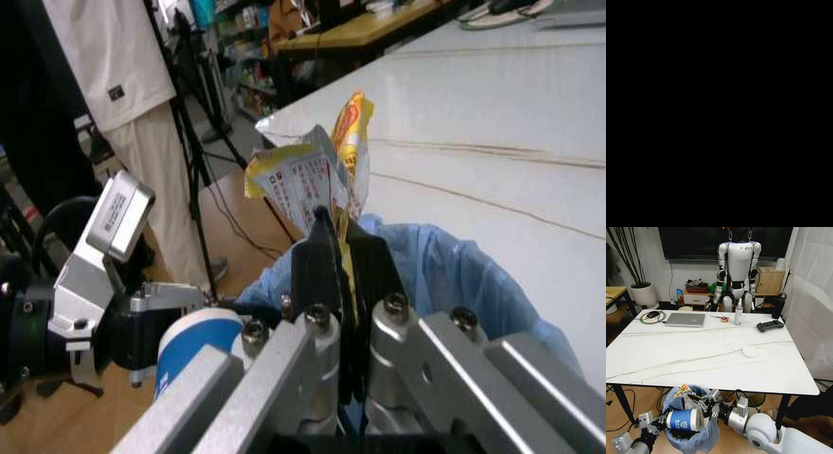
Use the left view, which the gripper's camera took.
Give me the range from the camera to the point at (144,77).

106 cm

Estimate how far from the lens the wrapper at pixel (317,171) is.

14 cm

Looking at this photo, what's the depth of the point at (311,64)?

218 cm

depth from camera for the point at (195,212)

135 cm

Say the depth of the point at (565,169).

30 cm

